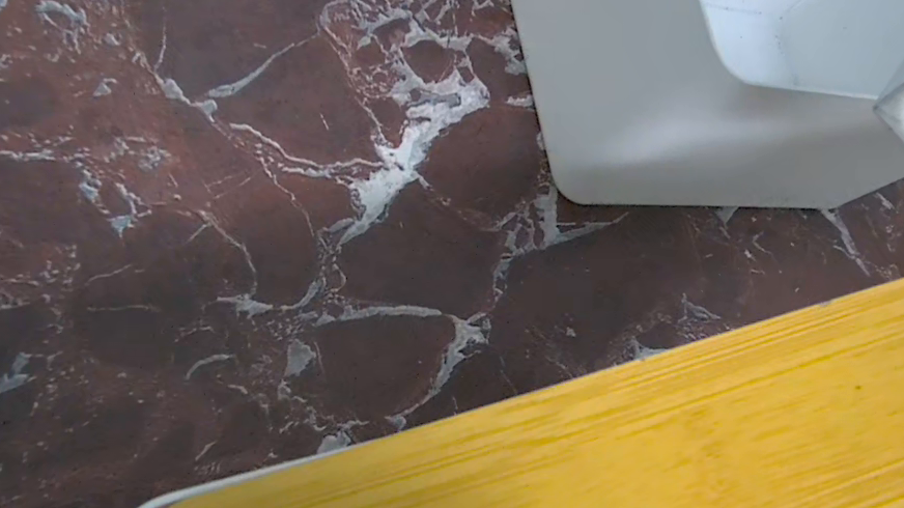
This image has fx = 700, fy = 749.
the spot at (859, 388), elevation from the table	5 inches
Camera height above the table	9 inches
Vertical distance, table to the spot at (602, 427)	5 inches
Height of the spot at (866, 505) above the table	5 inches
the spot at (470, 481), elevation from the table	4 inches
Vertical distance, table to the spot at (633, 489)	5 inches
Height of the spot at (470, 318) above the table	0 inches
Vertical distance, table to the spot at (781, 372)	5 inches
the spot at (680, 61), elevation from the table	3 inches
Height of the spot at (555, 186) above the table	0 inches
